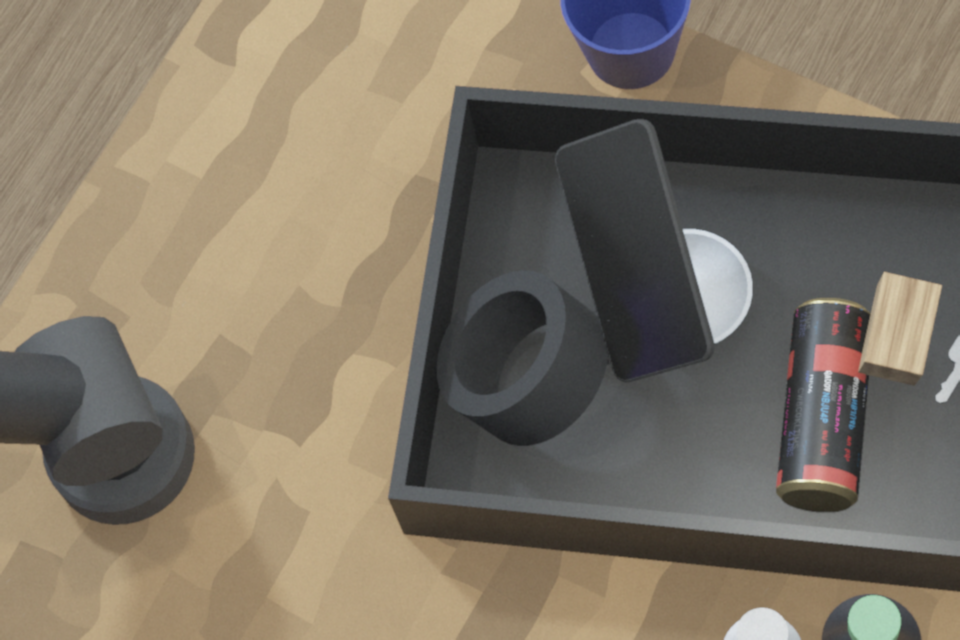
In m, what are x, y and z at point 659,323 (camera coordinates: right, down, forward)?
(0.116, 0.002, 1.585)

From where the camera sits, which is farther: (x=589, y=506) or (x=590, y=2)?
(x=590, y=2)

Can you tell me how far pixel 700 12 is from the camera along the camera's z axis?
281.1cm

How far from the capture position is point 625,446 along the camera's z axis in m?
1.65

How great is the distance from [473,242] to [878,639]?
446mm

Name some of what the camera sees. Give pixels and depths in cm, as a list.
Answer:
- cup (627, 37): 176.8 cm
- phone (634, 251): 159.0 cm

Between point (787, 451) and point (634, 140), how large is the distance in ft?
0.73

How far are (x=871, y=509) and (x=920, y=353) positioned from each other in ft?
0.38

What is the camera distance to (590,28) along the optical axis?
176.2 cm

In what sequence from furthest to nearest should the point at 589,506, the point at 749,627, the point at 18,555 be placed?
the point at 18,555 > the point at 589,506 > the point at 749,627

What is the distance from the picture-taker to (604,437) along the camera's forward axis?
1.65m

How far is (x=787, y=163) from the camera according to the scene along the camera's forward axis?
1704 mm

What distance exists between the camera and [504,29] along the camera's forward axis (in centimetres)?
178.6

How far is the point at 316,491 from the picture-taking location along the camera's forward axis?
166.2 cm

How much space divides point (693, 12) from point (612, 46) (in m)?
1.07

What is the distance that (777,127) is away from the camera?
1.66 metres

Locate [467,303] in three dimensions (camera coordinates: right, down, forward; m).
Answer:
(-0.008, -0.011, 1.649)

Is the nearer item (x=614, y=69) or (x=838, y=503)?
(x=838, y=503)
